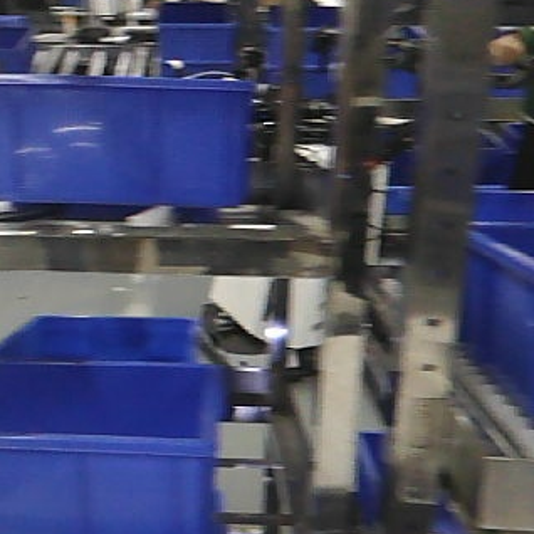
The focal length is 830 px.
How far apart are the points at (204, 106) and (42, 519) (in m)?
0.602
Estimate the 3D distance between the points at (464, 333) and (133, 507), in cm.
46.8
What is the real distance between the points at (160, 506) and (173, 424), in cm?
31.0
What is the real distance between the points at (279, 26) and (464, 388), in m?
0.699
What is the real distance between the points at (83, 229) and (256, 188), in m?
0.740
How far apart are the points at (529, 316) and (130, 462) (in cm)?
43.2
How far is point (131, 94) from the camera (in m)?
1.127
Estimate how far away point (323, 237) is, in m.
0.764
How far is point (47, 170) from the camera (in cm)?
115.7
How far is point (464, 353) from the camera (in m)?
1.047
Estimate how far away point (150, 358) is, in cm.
163.2
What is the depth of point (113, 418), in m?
1.204
